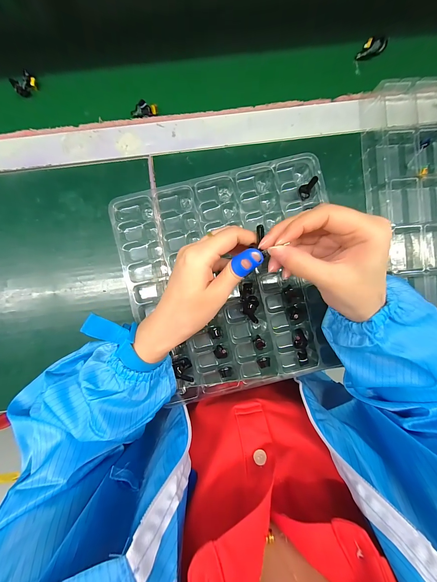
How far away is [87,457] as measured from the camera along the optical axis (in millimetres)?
213

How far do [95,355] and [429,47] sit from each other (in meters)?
0.66

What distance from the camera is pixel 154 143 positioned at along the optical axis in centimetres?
29.5

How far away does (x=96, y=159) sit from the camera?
0.29 m

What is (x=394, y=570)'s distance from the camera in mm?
127

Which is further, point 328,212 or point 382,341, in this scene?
point 382,341

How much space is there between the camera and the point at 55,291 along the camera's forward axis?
0.957 ft

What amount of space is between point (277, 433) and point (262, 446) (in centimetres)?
2.3

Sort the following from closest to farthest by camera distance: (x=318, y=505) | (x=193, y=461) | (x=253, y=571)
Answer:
1. (x=253, y=571)
2. (x=318, y=505)
3. (x=193, y=461)

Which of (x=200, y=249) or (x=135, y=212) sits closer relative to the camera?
(x=200, y=249)

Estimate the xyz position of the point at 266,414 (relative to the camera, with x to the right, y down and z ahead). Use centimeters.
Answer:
(5.0, 12.9, 24.0)

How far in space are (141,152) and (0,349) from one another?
30.8cm

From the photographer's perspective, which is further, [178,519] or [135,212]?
[135,212]

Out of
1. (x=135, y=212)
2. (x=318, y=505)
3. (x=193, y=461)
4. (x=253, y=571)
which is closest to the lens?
(x=253, y=571)

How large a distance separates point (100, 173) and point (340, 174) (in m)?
0.31

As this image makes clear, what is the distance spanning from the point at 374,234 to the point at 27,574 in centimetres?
32.8

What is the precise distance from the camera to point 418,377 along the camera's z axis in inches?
8.21

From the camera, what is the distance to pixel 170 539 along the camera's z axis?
0.468 feet

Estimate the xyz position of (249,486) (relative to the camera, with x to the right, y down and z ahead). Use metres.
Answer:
(0.025, 0.159, 0.187)

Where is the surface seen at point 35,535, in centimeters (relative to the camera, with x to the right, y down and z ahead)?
(-13.6, 18.2, 17.1)

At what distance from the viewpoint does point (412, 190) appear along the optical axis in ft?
0.97

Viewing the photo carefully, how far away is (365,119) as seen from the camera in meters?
0.29

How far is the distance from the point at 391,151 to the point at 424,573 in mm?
392
